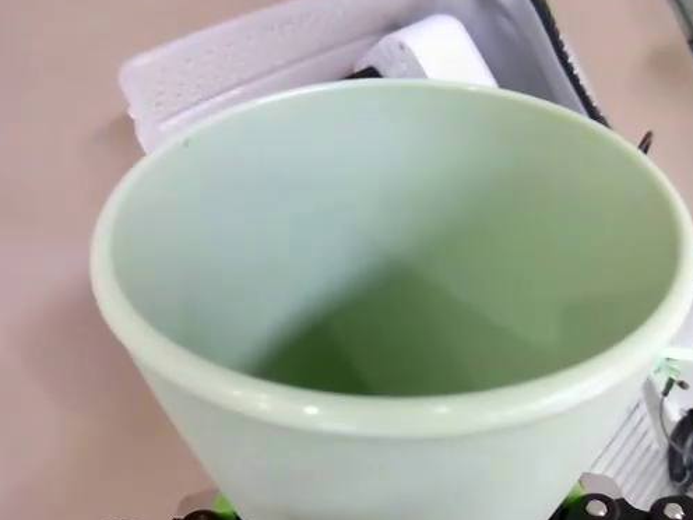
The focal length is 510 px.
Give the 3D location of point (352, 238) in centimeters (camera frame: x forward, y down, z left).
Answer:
(11.9, -0.5, -0.1)

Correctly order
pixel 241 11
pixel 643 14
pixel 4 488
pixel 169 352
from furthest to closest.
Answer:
pixel 643 14, pixel 241 11, pixel 4 488, pixel 169 352

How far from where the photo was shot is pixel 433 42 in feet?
0.888

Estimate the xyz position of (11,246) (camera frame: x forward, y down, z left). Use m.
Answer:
(0.232, -0.010, 0.180)

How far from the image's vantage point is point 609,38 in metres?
0.483

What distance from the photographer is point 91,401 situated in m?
0.243

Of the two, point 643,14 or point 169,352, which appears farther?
point 643,14

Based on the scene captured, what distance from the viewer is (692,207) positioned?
1.752ft

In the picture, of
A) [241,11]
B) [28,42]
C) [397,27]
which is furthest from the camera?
[397,27]

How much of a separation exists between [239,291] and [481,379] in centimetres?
6.6

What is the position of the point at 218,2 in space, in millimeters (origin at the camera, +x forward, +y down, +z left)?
(296, -169, 84)

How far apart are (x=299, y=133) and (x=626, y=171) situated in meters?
0.066

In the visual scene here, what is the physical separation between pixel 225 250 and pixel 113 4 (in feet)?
0.844

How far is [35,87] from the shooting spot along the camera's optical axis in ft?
0.797

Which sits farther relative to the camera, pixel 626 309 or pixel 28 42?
pixel 28 42

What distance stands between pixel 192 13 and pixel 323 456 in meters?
0.310

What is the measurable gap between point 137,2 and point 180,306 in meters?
0.269

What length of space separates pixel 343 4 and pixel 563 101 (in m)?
0.140

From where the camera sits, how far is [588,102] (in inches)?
10.75

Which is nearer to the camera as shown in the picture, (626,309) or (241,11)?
(626,309)

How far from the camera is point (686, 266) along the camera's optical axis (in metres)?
0.060

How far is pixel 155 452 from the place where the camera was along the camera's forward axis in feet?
0.837

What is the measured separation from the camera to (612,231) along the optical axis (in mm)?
86
